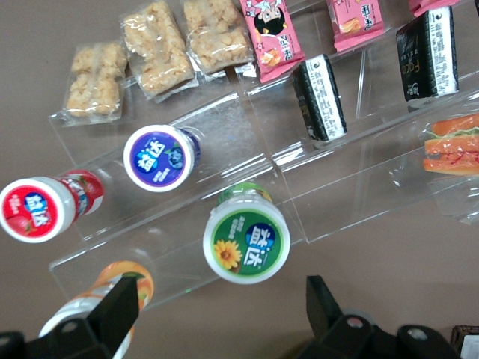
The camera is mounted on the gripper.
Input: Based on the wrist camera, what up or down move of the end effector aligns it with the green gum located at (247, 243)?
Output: Move 1.1 centimetres up.
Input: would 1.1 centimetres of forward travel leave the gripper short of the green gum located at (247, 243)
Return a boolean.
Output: true
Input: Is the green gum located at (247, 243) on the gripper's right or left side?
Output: Easy: right.
